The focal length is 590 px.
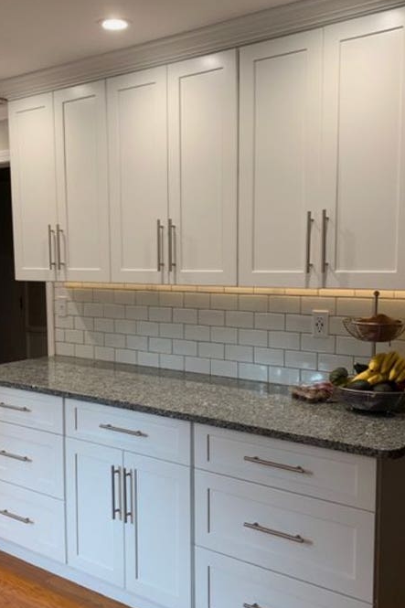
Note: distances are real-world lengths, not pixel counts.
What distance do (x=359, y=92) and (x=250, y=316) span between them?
1.14 m

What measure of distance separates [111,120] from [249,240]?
955mm

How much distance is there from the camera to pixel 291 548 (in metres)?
2.05

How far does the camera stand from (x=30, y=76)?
9.76 ft

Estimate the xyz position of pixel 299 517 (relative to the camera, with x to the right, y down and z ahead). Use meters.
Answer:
(0.33, 0.72, 2.02)

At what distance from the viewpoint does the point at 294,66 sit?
2.23 meters

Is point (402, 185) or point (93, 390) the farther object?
point (93, 390)

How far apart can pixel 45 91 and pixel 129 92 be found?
57 cm

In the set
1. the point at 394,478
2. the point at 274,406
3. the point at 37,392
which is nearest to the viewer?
the point at 394,478

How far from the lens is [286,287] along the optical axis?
2323 mm

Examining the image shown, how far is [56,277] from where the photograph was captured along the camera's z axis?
10.2 feet

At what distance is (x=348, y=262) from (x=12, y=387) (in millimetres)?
1710

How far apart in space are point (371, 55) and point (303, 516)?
160 centimetres

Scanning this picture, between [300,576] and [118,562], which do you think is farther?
[118,562]

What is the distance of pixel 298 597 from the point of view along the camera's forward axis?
80.4 inches

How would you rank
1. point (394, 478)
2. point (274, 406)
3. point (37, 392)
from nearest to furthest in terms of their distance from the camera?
point (394, 478) → point (274, 406) → point (37, 392)

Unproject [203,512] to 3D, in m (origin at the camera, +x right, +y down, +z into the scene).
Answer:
(0.00, 0.79, 2.27)

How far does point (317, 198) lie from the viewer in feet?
7.28

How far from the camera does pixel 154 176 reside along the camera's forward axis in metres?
2.68

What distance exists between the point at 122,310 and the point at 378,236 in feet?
5.34

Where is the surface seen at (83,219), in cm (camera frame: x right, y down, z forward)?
(-60, -42, 297)

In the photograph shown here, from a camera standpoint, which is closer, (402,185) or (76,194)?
(402,185)

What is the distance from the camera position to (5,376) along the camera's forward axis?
2983 mm
